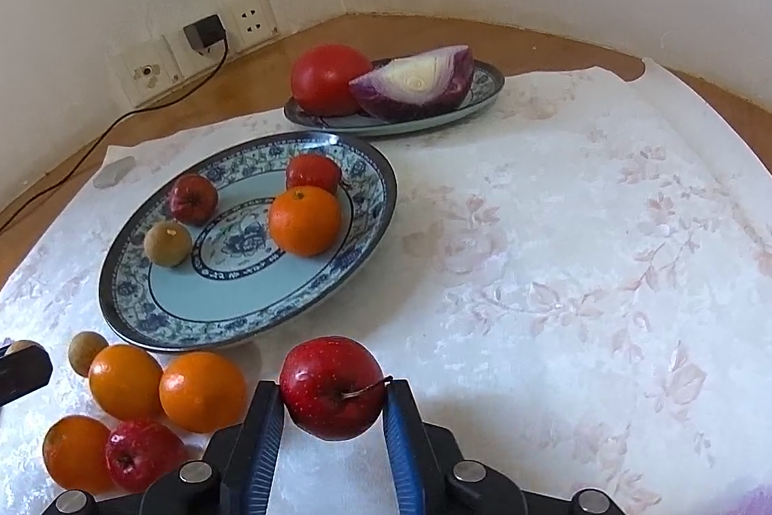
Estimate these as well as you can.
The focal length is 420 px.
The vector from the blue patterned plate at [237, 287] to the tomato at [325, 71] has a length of 18.0 cm.
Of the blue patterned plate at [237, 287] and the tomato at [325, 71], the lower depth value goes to the blue patterned plate.
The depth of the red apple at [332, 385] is 10.8 cm.
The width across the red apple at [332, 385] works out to 3.0 cm.
